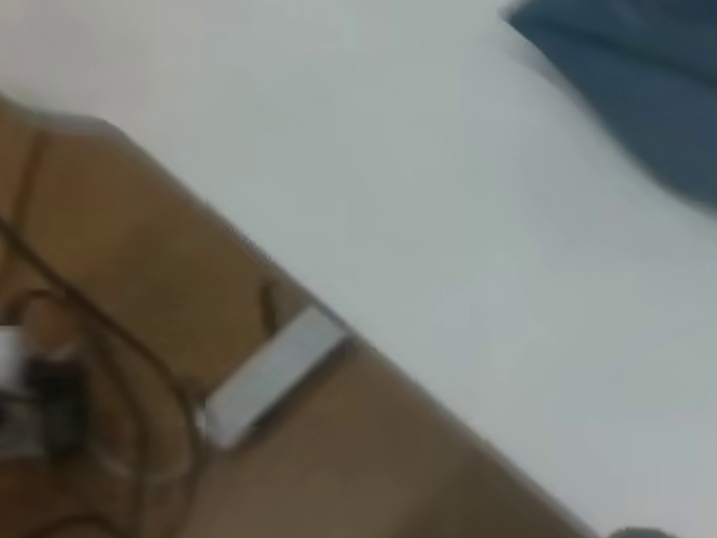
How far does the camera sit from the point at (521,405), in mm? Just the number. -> 496
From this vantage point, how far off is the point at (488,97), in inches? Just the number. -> 22.5
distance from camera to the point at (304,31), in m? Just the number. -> 0.614
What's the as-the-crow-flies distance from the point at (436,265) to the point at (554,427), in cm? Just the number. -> 8.7
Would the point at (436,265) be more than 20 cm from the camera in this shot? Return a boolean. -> True
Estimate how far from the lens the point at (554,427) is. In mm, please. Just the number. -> 489
